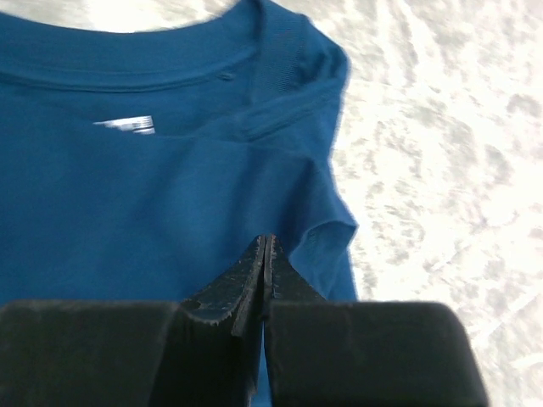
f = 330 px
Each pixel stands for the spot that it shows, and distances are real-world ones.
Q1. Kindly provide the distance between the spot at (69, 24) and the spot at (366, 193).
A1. 186 mm

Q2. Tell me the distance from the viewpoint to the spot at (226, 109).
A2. 173 mm

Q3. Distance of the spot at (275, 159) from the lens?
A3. 169 mm

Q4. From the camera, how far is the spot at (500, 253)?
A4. 300 mm

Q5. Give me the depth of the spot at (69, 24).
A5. 144 mm

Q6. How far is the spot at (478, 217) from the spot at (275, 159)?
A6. 206 mm

